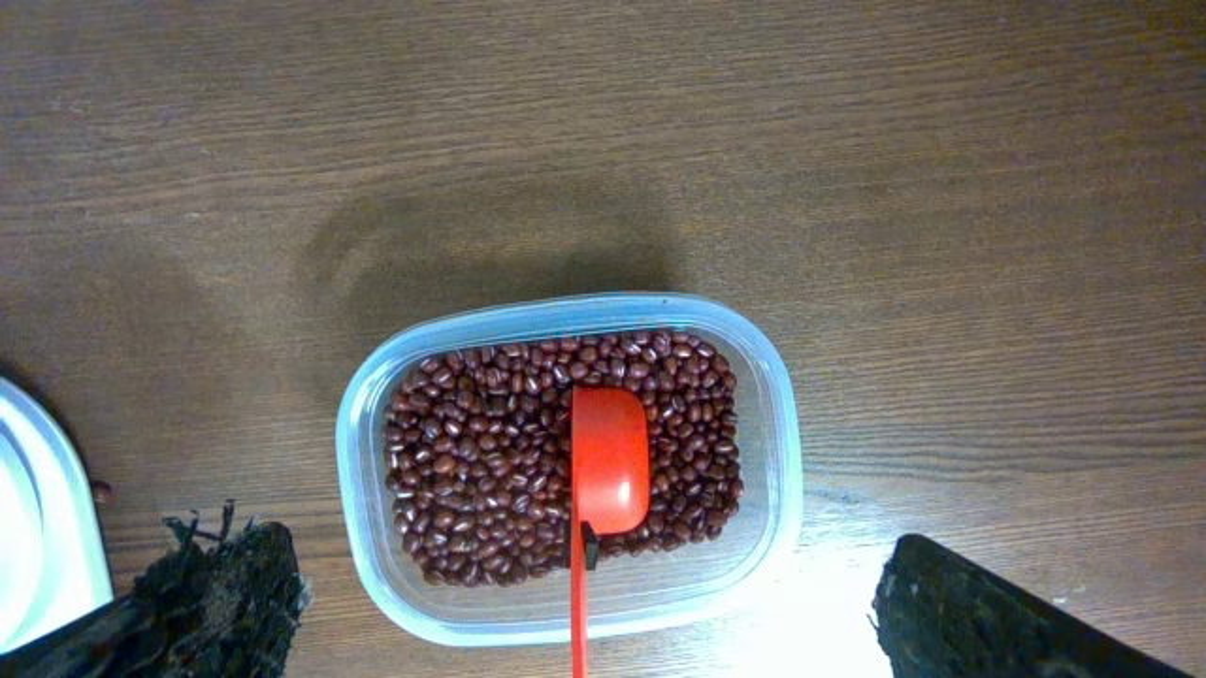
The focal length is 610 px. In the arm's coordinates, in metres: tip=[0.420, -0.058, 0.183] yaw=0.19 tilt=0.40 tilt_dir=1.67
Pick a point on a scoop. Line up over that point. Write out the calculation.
Scoop: pixel (609, 441)
Where the gripper would land: (585, 423)
Gap right in the picture ~ 0.009 m
Gap up in the picture ~ -0.007 m
Picture right, in the arm's axes = (cos(yaw), sin(yaw)) = (cos(0.19), sin(0.19)) = (0.982, 0.189)
Picture up, in the arm's axes = (-sin(yaw), cos(yaw)) = (-0.189, 0.982)
Move = gap right * picture right + gap up * picture up = 0.009 * (0.982, 0.189) + (-0.007) * (-0.189, 0.982) = (0.010, -0.005) m
Goal = tip + move = (0.420, -0.058) + (0.010, -0.005) = (0.430, -0.063) m
Length of the move = sqrt(0.010**2 + (-0.005)**2) = 0.011 m
Lined up before the move (within 0.02 m)? 0.011 < 0.02, so yes
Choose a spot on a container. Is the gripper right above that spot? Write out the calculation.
Container: pixel (654, 590)
Where the gripper would land: (585, 423)
Gap right in the picture ~ 0.026 m
Gap up in the picture ~ -0.063 m
Picture right, in the arm's axes = (cos(yaw), sin(yaw)) = (cos(0.19), sin(0.19)) = (0.982, 0.189)
Picture up, in the arm's axes = (-sin(yaw), cos(yaw)) = (-0.189, 0.982)
Move = gap right * picture right + gap up * picture up = 0.026 * (0.982, 0.189) + (-0.063) * (-0.189, 0.982) = (0.037, -0.057) m
Goal = tip + move = (0.420, -0.058) + (0.037, -0.057) = (0.457, -0.115) m
Length of the move = sqrt(0.037**2 + (-0.057)**2) = 0.068 m
Lined up (within 0.02 m)? 0.068 >= 0.02, so no
